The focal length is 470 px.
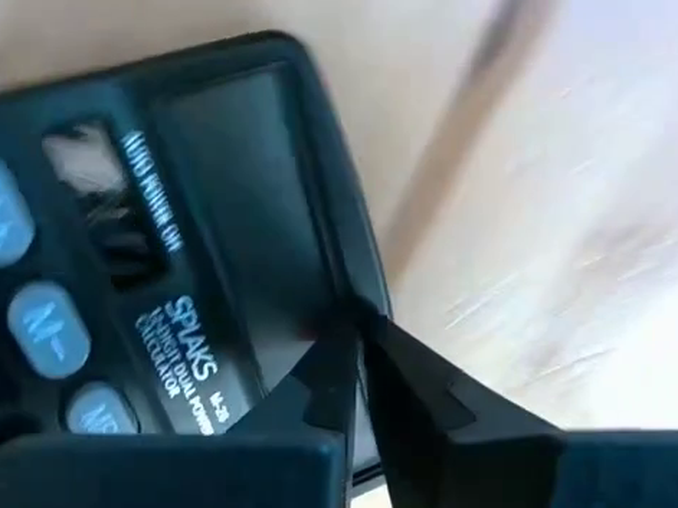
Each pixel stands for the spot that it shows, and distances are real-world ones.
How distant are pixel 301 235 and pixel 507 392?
0.079 m

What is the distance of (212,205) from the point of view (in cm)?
9.5

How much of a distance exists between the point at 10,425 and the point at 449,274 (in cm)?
10.3

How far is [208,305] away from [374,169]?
0.161 feet

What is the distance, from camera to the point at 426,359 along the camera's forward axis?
81 millimetres

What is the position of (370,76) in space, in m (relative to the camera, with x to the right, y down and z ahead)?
(0.007, -0.039, 0.102)

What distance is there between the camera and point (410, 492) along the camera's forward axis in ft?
0.237

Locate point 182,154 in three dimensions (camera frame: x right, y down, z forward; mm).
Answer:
(-31, -20, 91)

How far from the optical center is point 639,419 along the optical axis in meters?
0.145

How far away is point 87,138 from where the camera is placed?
0.085 m

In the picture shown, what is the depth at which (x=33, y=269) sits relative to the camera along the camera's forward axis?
0.085 m

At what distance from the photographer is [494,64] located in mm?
104

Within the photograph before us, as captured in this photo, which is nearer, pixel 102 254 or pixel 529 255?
pixel 102 254

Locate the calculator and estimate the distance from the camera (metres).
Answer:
(117, 269), 0.090 metres

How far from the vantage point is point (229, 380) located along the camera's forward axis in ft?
0.334

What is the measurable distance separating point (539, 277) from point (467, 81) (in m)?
0.054

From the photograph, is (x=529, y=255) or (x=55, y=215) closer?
(x=55, y=215)
